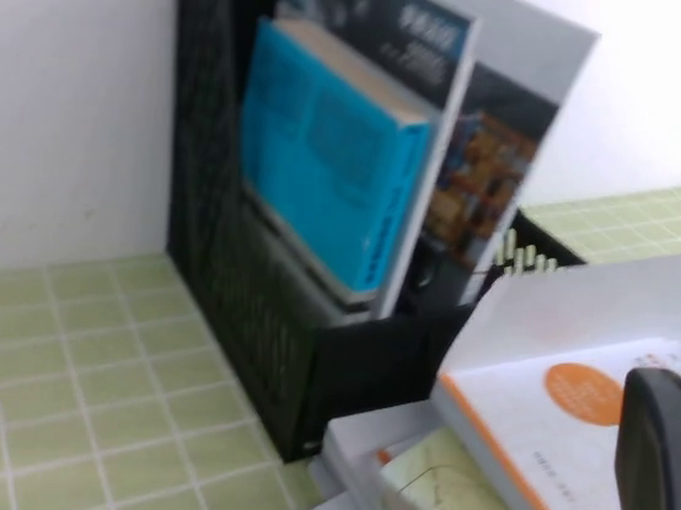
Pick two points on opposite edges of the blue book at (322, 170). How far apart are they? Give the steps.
Real size ≈ 13.5 cm
Opposite edges: (301, 258), (352, 49)
Size in the image = √((352 - 301)² + (258 - 49)²) = 215 px
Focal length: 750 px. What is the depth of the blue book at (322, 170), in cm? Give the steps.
Distance = focal length × real size / size in the image = 750 × 13.5 / 215 = 47.1 cm
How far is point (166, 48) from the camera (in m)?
0.575
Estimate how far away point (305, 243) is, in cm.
46.9
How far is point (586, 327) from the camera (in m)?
0.465
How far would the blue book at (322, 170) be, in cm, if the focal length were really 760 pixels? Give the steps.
Distance = focal length × real size / size in the image = 760 × 13.5 / 215 = 47.7 cm
